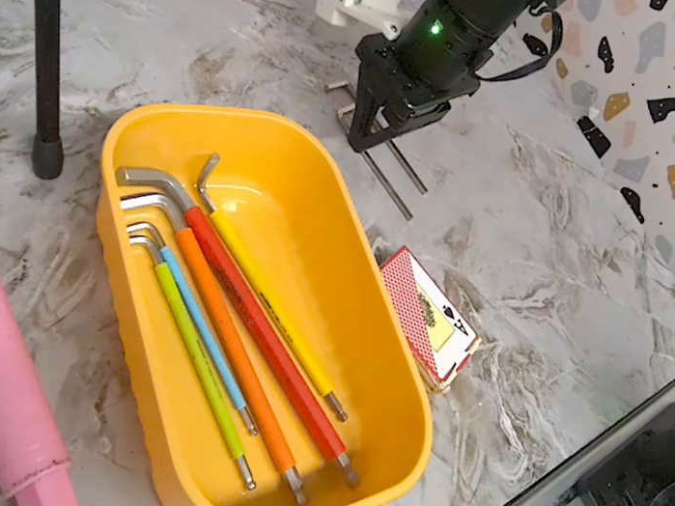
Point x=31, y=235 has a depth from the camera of 0.378 metres.
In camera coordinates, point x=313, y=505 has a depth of 0.378 metres.
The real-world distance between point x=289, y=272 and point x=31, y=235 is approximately 0.169 metres.
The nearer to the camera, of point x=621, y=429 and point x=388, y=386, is point x=388, y=386.
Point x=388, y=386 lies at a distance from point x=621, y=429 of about 0.292 metres.
